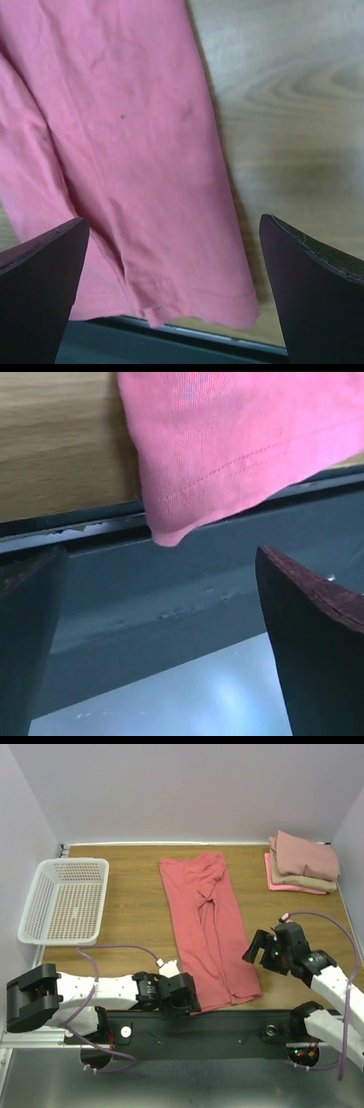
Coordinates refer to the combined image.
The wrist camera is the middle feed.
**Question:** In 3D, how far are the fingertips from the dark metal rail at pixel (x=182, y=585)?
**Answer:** 2.3 in from the fingertips.

